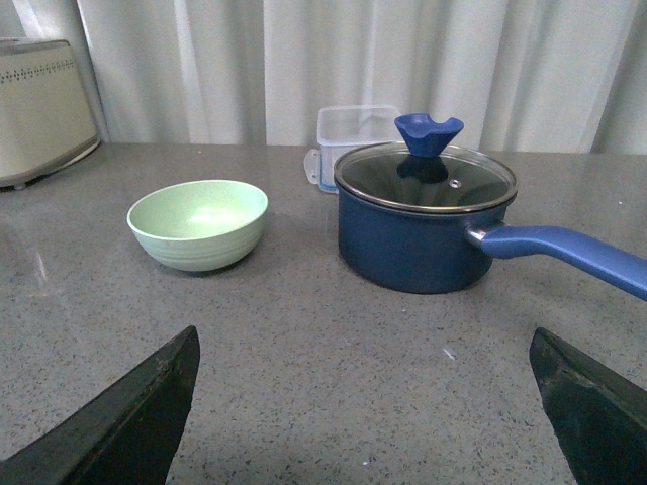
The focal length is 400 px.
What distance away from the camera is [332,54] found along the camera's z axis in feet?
2.245

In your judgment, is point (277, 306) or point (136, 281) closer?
point (277, 306)

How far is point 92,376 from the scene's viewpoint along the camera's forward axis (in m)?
0.284

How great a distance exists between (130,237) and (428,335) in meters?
0.340

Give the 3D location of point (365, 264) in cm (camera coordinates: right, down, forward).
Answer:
(3.8, 1.6, 37.2)

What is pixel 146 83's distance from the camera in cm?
71.5

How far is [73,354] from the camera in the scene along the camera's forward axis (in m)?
0.302

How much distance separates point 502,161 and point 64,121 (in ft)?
2.372

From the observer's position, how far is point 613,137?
2.402ft

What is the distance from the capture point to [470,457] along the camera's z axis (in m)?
0.232

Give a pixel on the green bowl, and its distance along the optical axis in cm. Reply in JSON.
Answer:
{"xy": [199, 223], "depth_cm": 44.6}

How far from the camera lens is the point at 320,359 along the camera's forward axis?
298 mm

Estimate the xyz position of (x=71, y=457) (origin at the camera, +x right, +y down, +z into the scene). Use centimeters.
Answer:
(-3.8, 3.2, 6.0)

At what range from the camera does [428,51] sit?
26.24 inches

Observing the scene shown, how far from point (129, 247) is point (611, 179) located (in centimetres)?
67.8

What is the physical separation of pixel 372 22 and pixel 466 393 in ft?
1.921

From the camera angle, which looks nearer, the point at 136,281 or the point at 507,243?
the point at 507,243

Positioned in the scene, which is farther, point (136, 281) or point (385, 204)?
point (136, 281)
